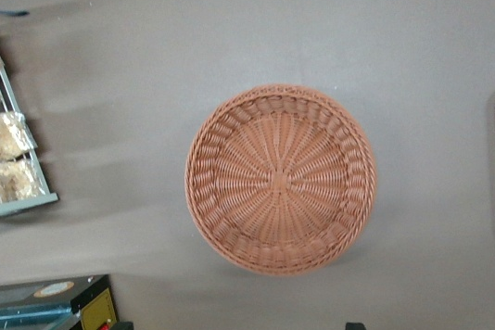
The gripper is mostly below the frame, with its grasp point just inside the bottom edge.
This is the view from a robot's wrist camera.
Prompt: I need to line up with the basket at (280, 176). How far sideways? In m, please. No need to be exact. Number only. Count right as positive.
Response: +0.03

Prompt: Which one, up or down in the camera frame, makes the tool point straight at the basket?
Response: up

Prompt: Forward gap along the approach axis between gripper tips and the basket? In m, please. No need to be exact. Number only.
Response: 0.44

